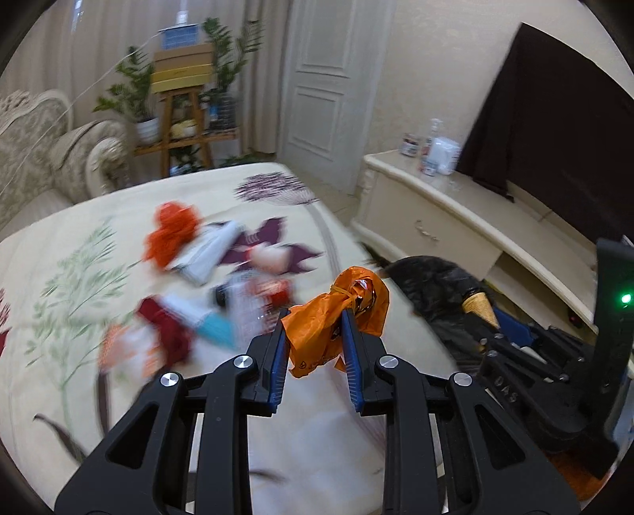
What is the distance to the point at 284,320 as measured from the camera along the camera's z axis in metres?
0.104

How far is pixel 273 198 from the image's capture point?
0.350m

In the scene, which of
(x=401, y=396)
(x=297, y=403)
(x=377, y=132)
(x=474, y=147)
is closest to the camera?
(x=401, y=396)

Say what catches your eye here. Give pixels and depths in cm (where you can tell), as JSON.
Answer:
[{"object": "white packet", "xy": [210, 254], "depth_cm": 23.6}, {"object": "flowered tablecloth", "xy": [79, 277]}, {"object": "red-orange bag", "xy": [170, 234], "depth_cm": 22.7}, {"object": "dark red wad", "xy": [166, 332], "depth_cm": 14.4}, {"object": "crumpled orange plastic bag", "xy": [337, 316], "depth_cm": 11.2}]

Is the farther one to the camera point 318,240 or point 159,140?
point 159,140

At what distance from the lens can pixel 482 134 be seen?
2.873 feet

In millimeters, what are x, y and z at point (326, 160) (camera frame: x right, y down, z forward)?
(68, -731, 1771)

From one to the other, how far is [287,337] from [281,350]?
0.42 inches

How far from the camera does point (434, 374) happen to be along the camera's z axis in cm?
17.4

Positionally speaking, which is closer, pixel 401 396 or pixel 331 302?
pixel 401 396

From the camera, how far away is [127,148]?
2.523ft

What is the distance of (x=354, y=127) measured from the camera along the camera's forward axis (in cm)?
147.8

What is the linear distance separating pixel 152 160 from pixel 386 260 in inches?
65.01

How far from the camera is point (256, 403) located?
0.208 feet

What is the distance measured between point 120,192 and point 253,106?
1.806 meters

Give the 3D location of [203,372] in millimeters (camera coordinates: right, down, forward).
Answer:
(-87, 89, 157)

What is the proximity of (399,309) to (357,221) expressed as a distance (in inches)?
37.77

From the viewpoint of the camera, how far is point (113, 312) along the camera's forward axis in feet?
0.565
